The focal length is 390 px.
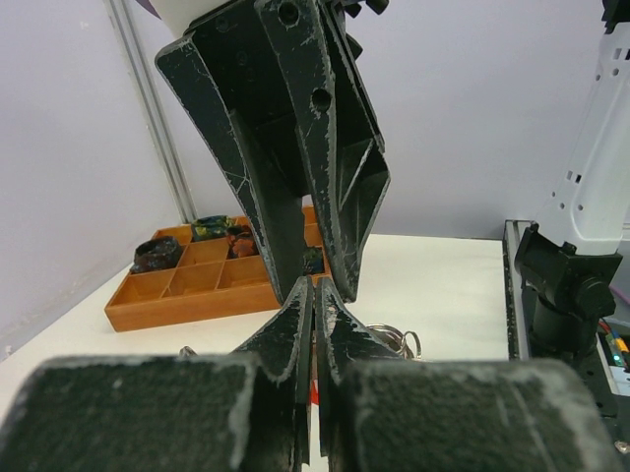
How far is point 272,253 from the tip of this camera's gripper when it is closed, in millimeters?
26

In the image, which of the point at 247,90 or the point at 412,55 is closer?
the point at 247,90

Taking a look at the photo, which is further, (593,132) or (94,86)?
(94,86)

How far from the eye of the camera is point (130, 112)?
808 mm

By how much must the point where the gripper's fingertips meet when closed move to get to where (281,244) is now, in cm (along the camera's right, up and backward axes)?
(-1.6, 1.5, -2.4)

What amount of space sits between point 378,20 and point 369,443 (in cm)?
71.2

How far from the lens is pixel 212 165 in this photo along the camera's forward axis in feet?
2.93

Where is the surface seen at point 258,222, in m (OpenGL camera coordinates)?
(-0.027, 0.005, -0.165)

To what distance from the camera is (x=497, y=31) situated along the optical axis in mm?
585

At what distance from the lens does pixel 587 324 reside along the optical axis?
405 millimetres

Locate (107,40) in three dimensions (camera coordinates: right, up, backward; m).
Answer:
(-0.419, 0.382, -0.746)

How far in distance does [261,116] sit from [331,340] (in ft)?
0.40

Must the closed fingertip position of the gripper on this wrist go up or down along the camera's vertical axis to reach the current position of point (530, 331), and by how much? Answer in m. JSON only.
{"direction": "down", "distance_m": 0.099}

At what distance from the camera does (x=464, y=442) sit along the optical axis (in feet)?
0.10

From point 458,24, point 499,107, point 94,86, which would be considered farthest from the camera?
point 94,86

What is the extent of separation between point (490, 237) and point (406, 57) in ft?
1.23

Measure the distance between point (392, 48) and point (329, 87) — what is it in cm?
57.1

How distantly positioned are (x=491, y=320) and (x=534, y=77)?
38.8cm

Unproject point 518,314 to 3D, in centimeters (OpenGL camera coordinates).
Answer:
(26.3, -10.5, -50.8)

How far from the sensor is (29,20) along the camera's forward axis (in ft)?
2.01

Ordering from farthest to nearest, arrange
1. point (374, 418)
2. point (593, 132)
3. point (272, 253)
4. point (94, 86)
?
1. point (94, 86)
2. point (593, 132)
3. point (272, 253)
4. point (374, 418)

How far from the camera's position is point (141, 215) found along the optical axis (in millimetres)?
848

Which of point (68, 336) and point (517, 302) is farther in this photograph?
point (68, 336)

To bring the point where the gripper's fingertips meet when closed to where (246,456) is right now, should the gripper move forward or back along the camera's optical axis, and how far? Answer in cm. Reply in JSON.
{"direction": "back", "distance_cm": 11.7}

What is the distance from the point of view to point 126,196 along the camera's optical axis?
0.81 m

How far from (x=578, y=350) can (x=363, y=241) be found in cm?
37.6

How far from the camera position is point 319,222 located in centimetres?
15.8
